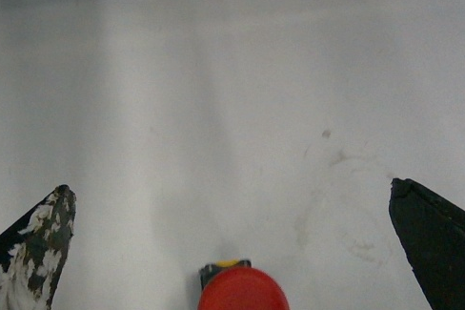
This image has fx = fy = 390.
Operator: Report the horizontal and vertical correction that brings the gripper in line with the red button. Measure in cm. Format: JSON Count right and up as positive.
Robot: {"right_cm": 0.8, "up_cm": -7.1}
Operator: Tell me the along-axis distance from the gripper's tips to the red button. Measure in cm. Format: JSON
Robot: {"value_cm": 1.6}
